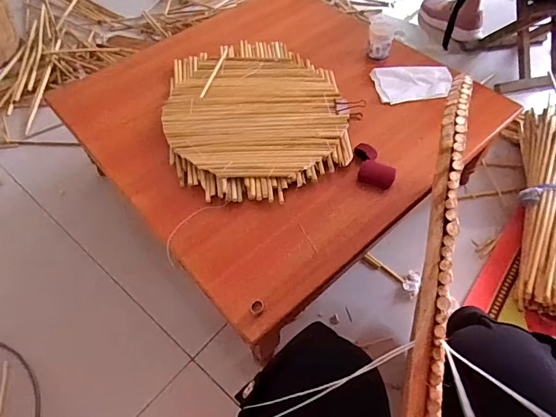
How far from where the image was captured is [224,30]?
107.1 centimetres

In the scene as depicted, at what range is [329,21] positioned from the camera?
1055 mm

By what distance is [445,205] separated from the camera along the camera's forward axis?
0.268 m

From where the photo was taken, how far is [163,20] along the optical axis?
1459mm

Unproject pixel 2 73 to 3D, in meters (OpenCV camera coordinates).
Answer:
(-0.909, -0.444, 1.354)

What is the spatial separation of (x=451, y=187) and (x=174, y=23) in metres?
1.426

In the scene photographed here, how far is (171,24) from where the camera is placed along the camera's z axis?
1454mm

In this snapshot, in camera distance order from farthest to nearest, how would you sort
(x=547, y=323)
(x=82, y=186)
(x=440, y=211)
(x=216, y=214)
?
(x=82, y=186) > (x=547, y=323) > (x=216, y=214) > (x=440, y=211)

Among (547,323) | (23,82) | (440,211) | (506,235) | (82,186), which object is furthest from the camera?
(23,82)

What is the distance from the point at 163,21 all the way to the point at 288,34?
640mm

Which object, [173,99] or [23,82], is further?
[23,82]

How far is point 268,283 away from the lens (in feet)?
2.027

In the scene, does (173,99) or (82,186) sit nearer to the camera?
(173,99)

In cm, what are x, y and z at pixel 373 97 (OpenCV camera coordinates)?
(19.9, -23.1, 85.1)

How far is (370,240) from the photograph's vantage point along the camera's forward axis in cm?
64.4

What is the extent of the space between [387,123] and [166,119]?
0.430m

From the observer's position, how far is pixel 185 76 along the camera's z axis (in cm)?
88.3

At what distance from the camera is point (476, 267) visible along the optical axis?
34.26 inches

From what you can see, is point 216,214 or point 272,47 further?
point 272,47

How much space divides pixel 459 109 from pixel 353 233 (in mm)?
348

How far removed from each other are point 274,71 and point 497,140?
0.619 meters

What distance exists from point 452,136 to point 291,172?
1.371ft

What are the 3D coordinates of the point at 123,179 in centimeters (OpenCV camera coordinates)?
(-29.3, -5.5, 77.9)
